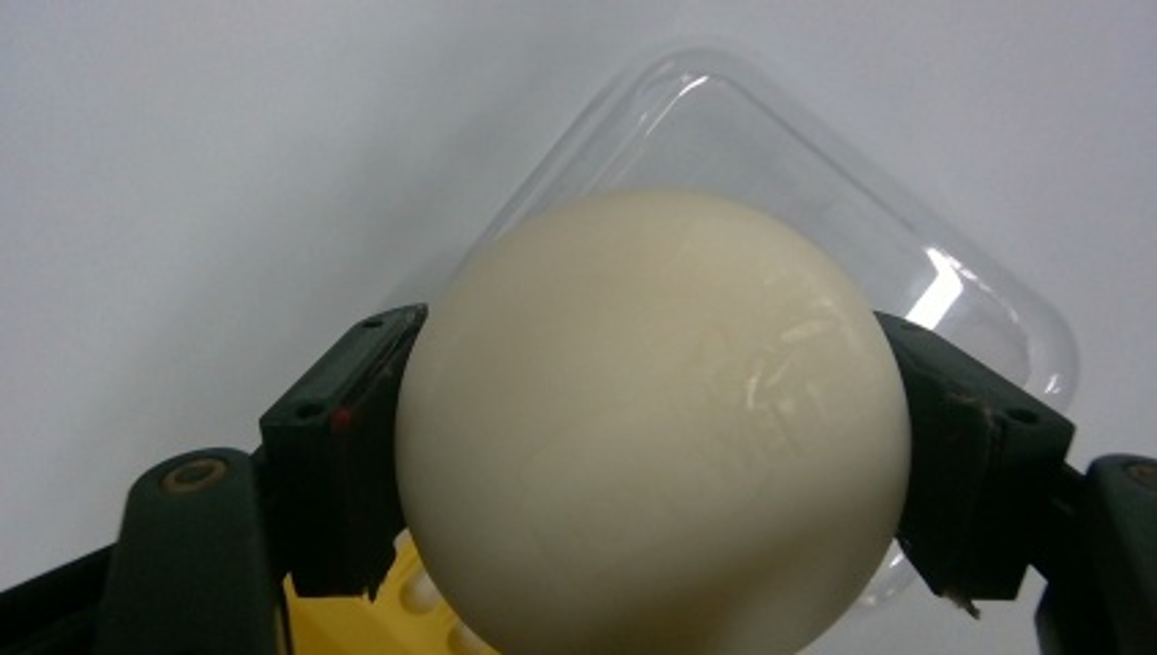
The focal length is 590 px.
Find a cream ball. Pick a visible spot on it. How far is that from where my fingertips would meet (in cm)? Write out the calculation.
Where the fingertips would meet: at (629, 367), depth: about 11.4 cm
Cream ball: at (653, 410), depth: about 6.8 cm
Forward = object depth - fingertip depth = 6.8 - 11.4 = -4.6 cm
Right of the fingertips: about -0.1 cm
Down from the fingertips: about 0.2 cm
Total distance = sqrt(forward^2 + right^2 + down^2) = sqrt((-4.6)^2 + (-0.1)^2 + 0.2^2) = 4.6 cm
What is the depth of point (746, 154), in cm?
16.0
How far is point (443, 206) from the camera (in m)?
0.166
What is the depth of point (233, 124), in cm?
17.0
